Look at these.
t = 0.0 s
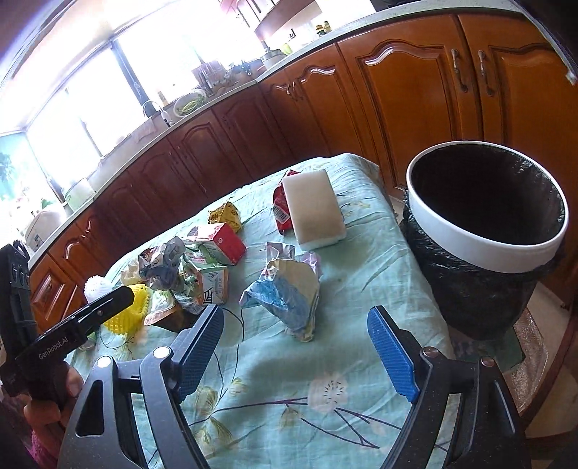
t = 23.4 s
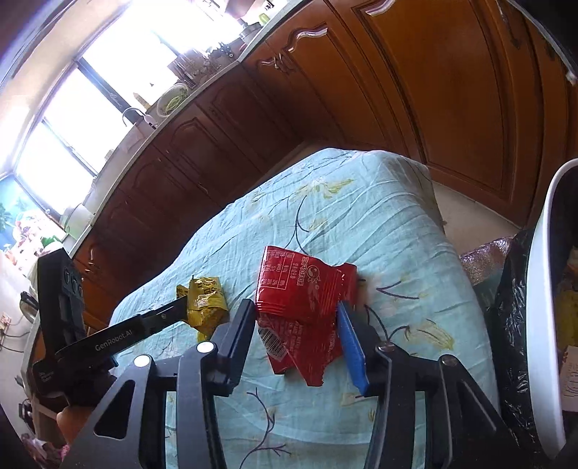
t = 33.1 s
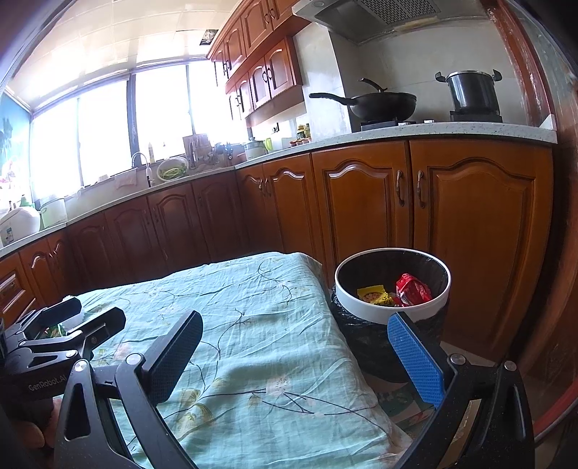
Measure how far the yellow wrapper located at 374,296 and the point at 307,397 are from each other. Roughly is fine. 20 cm
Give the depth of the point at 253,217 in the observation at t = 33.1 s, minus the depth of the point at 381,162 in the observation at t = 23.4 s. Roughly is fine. 142 cm
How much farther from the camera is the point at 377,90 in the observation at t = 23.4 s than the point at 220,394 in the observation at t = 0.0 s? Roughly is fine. 35 cm
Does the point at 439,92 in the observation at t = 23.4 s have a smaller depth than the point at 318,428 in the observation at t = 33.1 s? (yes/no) no
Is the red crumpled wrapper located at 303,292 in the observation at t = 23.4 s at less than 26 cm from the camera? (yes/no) yes
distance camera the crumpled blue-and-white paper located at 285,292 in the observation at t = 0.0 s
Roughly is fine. 16 cm
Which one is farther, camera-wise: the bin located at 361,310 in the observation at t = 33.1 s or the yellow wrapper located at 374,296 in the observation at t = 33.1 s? the yellow wrapper
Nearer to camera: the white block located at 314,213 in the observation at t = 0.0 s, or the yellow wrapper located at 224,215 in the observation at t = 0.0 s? the white block
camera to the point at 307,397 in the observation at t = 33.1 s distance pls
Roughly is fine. 19 cm
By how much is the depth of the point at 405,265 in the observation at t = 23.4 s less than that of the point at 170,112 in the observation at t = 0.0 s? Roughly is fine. 127 cm
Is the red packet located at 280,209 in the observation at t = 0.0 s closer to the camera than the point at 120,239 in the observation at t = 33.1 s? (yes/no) yes
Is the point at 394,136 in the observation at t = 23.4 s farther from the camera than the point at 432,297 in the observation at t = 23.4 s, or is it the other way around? the point at 394,136 in the observation at t = 23.4 s
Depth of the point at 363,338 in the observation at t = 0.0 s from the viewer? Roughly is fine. 14 cm
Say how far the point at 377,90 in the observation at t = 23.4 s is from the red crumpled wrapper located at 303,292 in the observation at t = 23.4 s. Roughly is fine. 67 cm
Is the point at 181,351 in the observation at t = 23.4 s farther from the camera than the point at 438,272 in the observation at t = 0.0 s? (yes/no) yes
